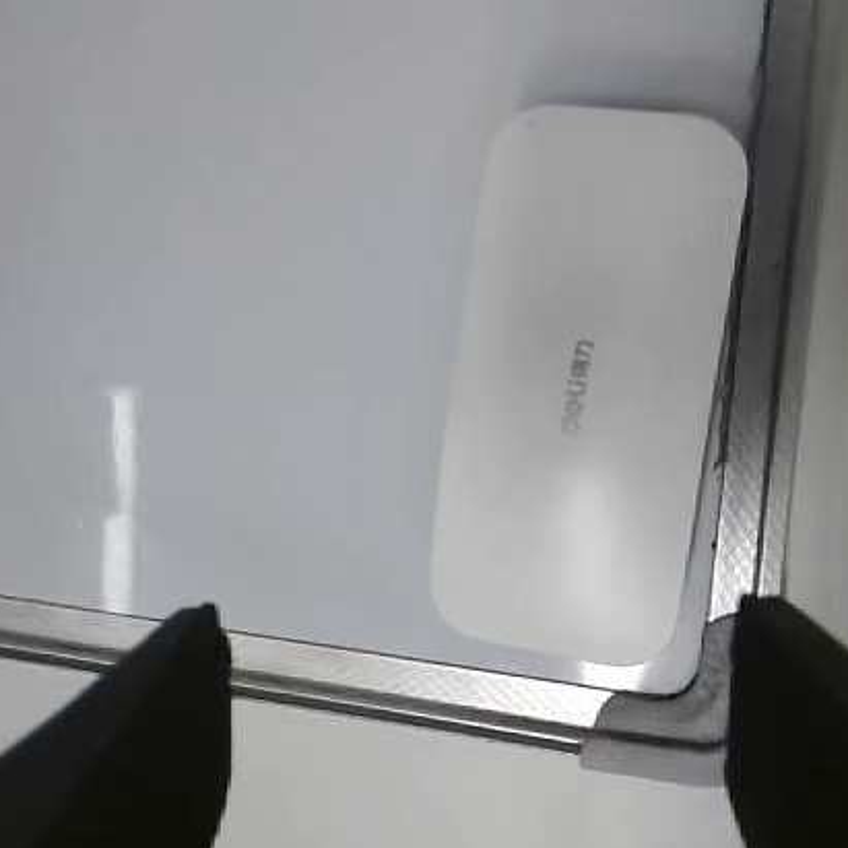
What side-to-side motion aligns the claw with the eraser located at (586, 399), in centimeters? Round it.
Looks like 3 centimeters right.
